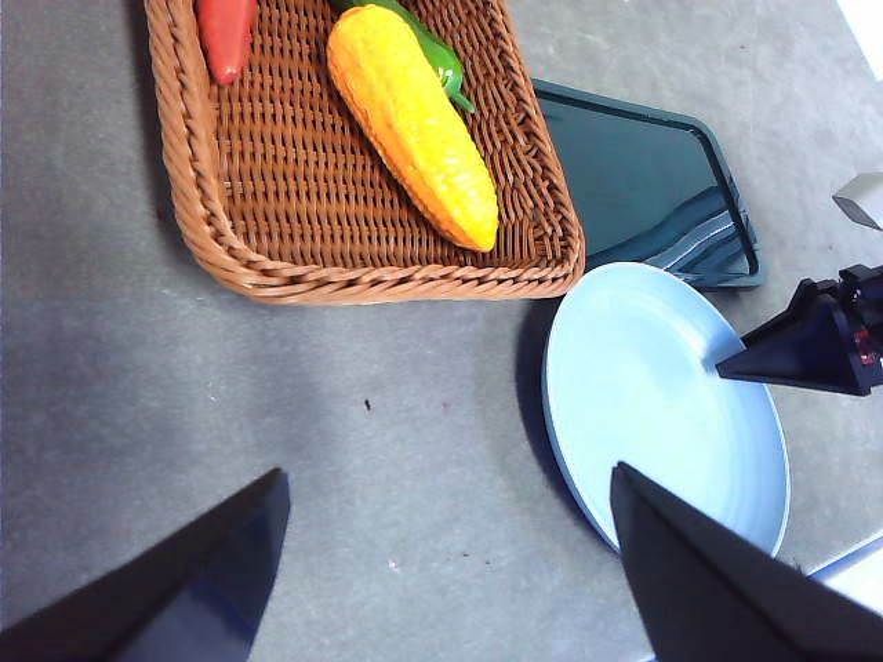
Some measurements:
**Question:** Is the robot's tool lined up with the brown wicker basket seen at 399,282, allowing 5 centimeters of error? Reply YES or NO.
**Answer:** YES

**Question:** How far must I push the gripper forward so the fingertips line up with the yellow-orange corn seen at 413,117, in centimeters?
**Answer:** 22.3

**Question:** Question for the scene: gripper goes 10 centimeters ahead in its facing direction — is the brown wicker basket seen at 399,282 still beyond it? Reply YES or NO.
**Answer:** YES

**Question:** Sighting down the gripper, is the yellow-orange corn seen at 413,117 within 3 centimeters of that line? Reply YES or NO.
**Answer:** NO

